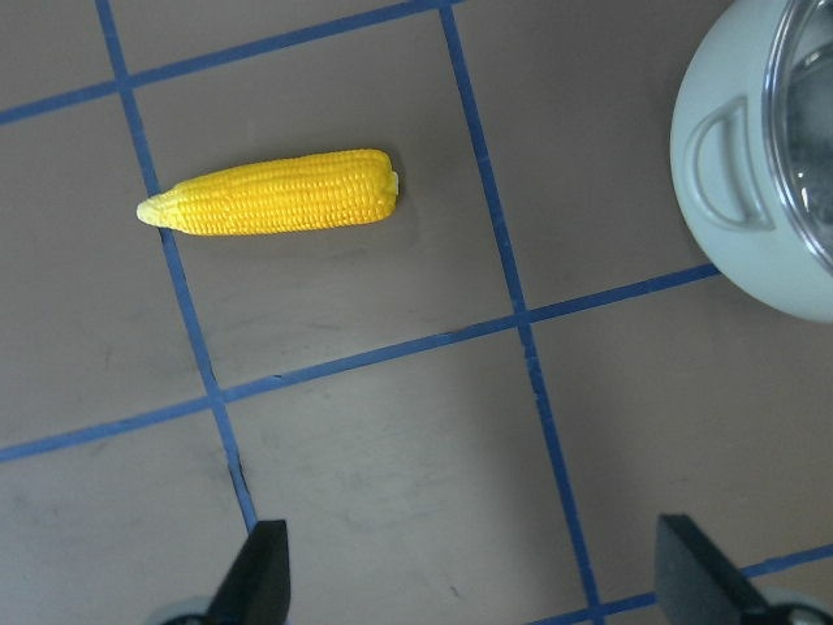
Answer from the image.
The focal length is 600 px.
the lid at 797,104 depth along approach from fingertips (centimeters):
25.8
TCP lateral offset to the lid at 797,104 (centimeters; count right as positive):
23.9
Vertical fingertip aim correction toward the lid at 797,104 (wrist cam):
up
